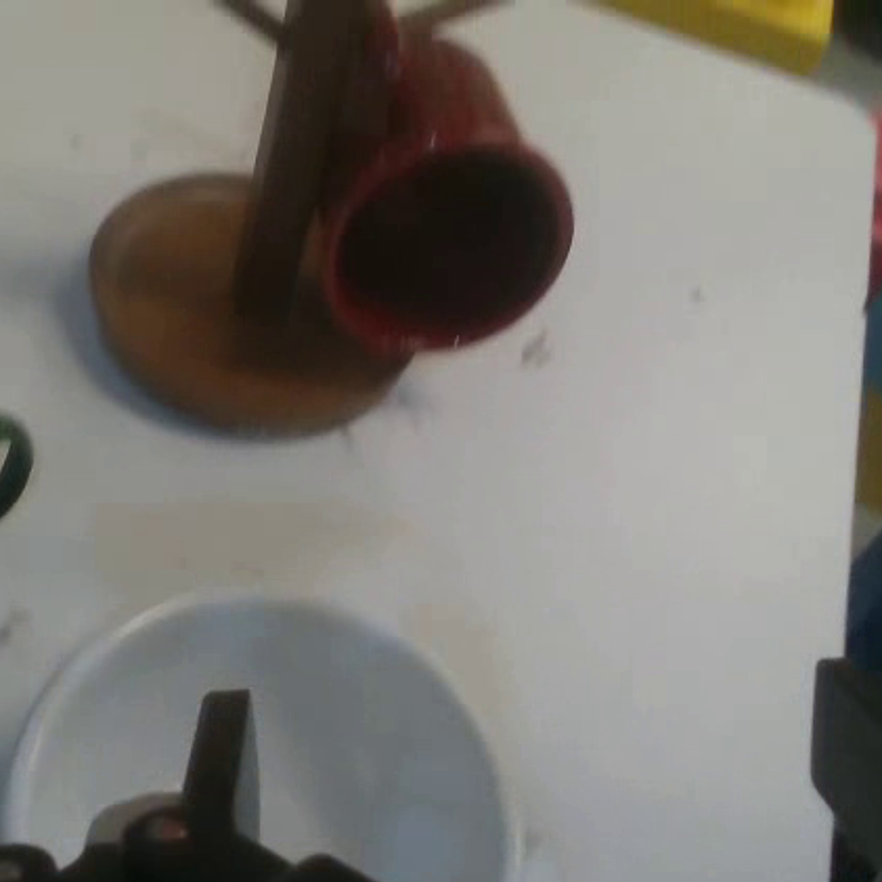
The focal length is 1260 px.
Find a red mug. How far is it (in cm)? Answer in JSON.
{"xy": [445, 214], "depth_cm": 54.1}
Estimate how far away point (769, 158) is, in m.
0.71
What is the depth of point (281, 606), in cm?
41.6
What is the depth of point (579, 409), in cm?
56.5
